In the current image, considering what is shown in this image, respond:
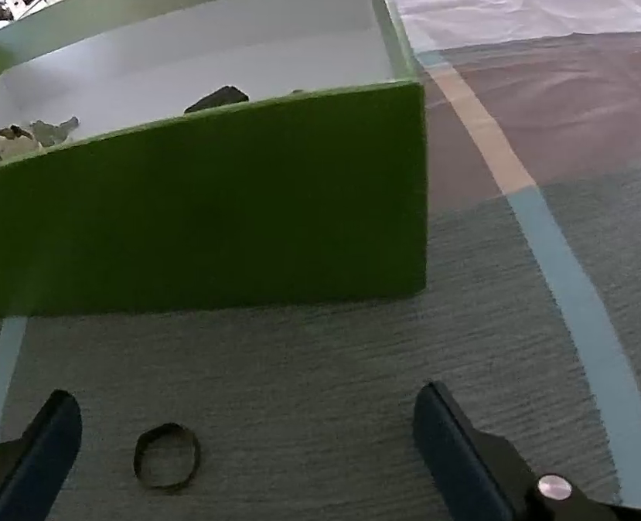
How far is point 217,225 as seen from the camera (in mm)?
123

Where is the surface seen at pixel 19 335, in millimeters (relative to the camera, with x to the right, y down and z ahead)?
(-119, 30, 161)

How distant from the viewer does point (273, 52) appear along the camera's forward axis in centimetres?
26.9

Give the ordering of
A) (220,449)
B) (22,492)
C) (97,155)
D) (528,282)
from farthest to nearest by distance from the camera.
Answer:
1. (528,282)
2. (220,449)
3. (97,155)
4. (22,492)

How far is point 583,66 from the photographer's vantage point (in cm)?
22.3

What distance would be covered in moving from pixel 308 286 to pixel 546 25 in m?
0.252

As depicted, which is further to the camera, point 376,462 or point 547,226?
point 547,226

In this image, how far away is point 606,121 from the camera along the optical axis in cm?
19.0

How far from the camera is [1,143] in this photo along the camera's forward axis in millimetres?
210

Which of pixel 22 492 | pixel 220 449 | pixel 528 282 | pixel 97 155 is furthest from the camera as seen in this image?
pixel 528 282

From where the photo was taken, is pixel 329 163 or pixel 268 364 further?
pixel 268 364

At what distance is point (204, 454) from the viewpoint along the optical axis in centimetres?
12.4

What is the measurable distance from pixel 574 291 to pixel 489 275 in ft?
0.097

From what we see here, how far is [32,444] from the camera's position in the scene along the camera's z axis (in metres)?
0.078

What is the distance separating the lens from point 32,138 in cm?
21.2

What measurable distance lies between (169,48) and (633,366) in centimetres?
30.0

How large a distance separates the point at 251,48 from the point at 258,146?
0.681ft

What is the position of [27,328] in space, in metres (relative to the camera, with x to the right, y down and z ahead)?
(-0.116, 0.028, 0.163)

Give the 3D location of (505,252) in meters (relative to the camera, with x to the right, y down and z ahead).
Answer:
(0.063, -0.003, 0.153)

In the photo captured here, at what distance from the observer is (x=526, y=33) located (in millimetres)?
253

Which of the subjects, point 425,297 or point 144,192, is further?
point 425,297

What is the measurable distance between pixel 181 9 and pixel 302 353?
23.2 cm

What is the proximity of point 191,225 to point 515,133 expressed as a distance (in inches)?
5.78
